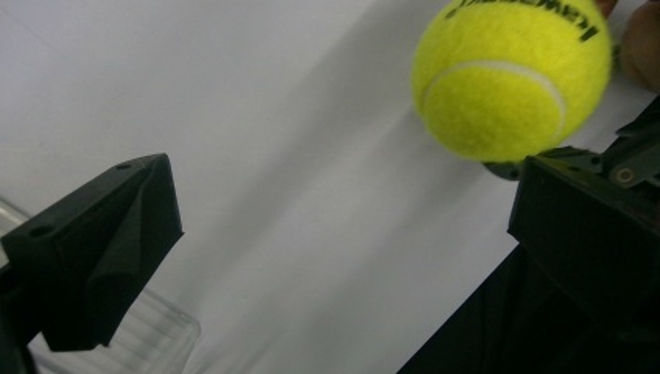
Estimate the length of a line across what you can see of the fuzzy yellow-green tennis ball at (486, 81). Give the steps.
Physical size ≈ 6.3 cm
Endpoints: (413, 81), (607, 81)
Size in the image = 607 - 413 = 194 px
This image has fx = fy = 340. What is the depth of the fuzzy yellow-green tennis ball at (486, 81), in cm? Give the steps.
Depth = focal length * physical size / size in the image = 340 * 6.3 / 194 = 11.0 cm
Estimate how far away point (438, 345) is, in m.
0.226
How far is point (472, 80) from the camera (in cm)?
10.9
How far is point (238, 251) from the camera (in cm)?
20.4
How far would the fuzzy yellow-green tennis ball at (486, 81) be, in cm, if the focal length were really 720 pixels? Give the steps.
Depth = focal length * physical size / size in the image = 720 * 6.3 / 194 = 23.4 cm
